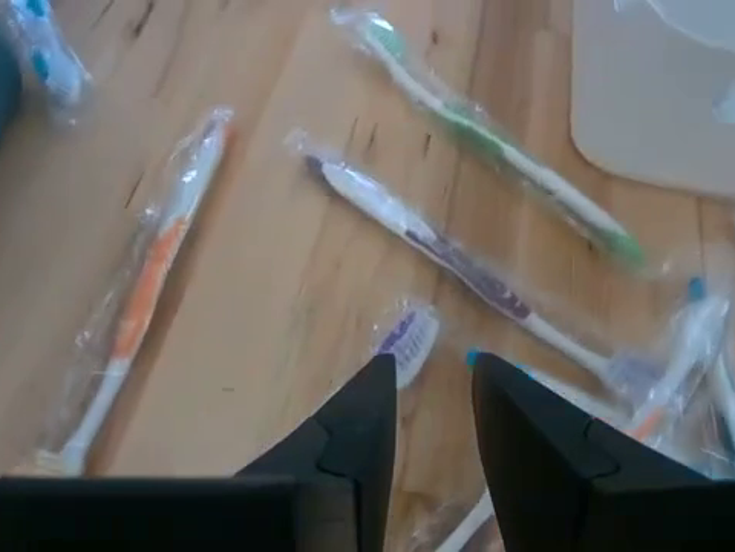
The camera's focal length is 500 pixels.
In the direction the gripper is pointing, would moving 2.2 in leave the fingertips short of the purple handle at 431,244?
yes
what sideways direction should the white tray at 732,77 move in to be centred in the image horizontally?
left
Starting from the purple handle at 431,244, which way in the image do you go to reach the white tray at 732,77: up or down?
up
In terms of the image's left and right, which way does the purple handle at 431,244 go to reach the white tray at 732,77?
right
